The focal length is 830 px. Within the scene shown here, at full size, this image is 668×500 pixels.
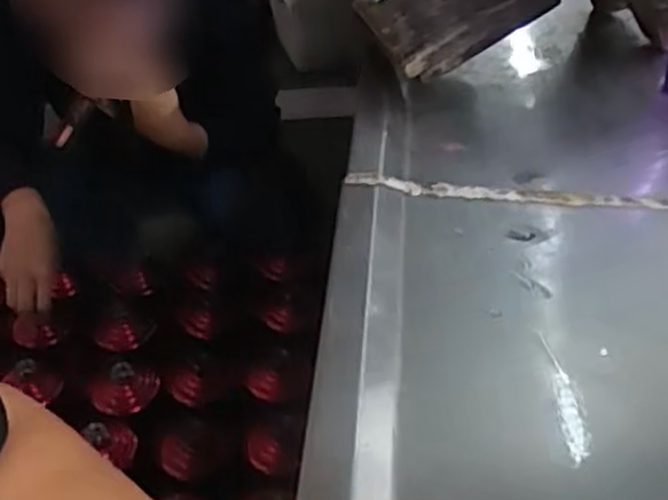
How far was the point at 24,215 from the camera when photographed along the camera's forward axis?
101.9 centimetres

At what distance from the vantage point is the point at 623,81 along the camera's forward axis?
2.465ft

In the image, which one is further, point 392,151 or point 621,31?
point 621,31

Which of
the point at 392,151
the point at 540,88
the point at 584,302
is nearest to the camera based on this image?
the point at 392,151

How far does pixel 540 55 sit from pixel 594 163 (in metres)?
0.132

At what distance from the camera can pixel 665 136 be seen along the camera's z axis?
0.709 metres

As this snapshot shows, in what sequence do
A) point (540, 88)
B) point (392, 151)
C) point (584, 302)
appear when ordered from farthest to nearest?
1. point (540, 88)
2. point (584, 302)
3. point (392, 151)

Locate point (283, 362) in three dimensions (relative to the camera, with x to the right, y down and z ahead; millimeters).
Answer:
(-61, 133, 989)

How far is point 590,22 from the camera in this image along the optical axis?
2.746 ft

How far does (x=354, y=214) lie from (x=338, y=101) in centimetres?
159.1

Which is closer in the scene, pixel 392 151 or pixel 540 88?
pixel 392 151

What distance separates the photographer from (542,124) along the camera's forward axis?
0.739m

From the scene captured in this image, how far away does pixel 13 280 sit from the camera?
1.013m

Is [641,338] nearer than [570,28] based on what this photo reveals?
Yes

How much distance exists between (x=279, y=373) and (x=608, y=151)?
462 mm

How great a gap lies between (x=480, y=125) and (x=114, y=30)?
2.228 ft

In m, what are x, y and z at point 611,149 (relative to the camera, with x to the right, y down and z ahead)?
(0.239, -0.088, 0.717)

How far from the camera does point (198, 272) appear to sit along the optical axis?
1155 mm

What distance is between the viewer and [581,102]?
0.755 m

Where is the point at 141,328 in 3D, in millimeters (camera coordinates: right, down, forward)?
(-255, 104, 1094)

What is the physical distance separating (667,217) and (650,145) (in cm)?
7.4

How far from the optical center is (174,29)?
3.708 feet

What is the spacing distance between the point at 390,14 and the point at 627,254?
0.959ft
